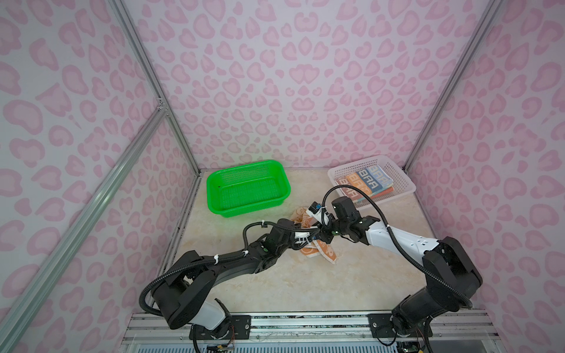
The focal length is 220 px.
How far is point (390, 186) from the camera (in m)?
1.090
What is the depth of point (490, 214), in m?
0.771
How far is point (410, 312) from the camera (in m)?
0.615
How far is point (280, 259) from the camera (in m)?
0.904
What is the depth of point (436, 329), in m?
0.746
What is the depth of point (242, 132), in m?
1.091
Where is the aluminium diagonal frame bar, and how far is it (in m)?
(71, 240), 0.532 m
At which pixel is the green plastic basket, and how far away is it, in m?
(231, 191), 1.136 m
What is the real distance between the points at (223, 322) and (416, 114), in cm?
113.2
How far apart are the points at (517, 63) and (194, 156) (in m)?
1.335
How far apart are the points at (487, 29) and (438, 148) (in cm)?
45.0
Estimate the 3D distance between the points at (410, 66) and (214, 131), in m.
0.891
